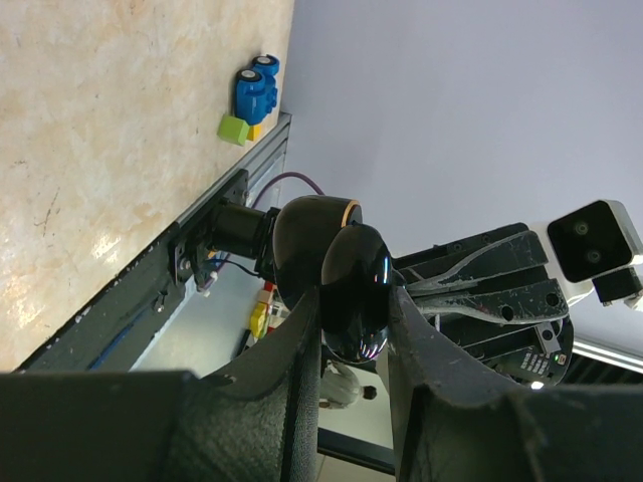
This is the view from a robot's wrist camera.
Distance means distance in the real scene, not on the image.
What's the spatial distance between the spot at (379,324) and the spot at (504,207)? 72.1 centimeters
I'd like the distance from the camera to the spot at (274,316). 113.1 centimeters
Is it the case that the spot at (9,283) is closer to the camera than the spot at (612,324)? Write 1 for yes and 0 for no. 1
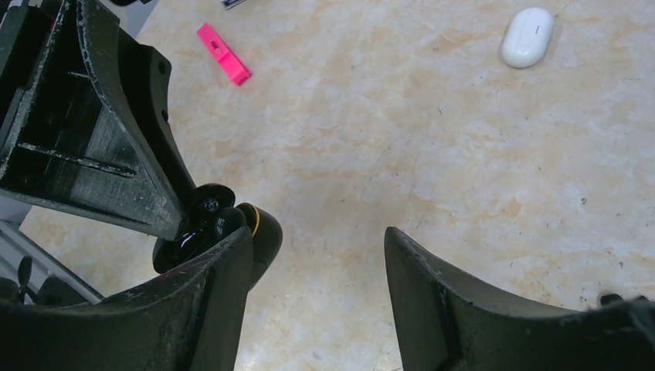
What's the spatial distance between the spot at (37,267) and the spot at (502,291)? 63.9 centimeters
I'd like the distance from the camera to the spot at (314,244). 36.1 centimeters
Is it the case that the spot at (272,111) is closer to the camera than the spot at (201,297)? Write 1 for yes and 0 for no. 0
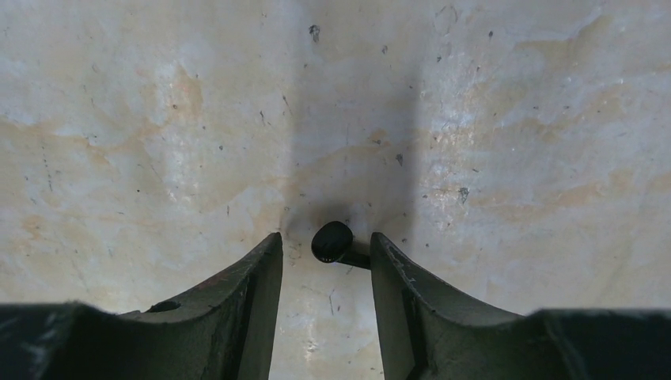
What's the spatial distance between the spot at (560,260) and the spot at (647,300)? 4.4 centimeters
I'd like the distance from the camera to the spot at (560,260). 14.5 centimeters
